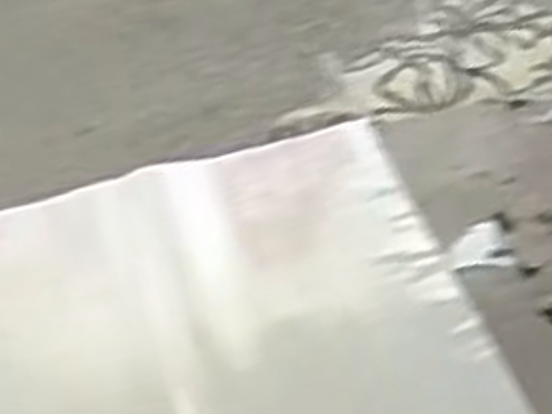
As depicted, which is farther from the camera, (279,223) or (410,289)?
(279,223)

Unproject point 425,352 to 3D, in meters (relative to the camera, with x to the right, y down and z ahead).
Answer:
(0.124, 0.120, 1.083)

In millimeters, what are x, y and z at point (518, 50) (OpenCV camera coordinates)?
(316, -205, 1708)

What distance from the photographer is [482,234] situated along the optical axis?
4.019 ft

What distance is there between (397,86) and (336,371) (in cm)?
67.9

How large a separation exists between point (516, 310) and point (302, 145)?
31.3 centimetres

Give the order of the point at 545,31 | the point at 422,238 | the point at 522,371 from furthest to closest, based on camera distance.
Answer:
1. the point at 545,31
2. the point at 422,238
3. the point at 522,371

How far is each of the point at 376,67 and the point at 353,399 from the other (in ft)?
2.459

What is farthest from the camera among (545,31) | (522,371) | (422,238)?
(545,31)

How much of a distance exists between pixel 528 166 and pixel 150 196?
1.277 ft

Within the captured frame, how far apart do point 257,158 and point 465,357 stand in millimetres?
350

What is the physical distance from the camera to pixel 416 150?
140.8 centimetres

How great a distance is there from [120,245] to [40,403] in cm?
22.5

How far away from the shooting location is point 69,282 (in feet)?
4.206

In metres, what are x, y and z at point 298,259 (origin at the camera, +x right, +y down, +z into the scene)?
(0.022, 0.049, 1.252)

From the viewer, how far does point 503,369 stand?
1064 millimetres

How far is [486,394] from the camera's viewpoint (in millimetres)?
1046

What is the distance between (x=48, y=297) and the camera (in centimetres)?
126.7

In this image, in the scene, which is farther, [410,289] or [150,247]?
[150,247]

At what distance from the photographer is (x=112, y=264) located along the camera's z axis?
4.248 ft

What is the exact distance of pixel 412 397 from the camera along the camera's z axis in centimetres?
104.9

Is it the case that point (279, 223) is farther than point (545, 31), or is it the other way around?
point (545, 31)

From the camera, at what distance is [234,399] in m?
1.086
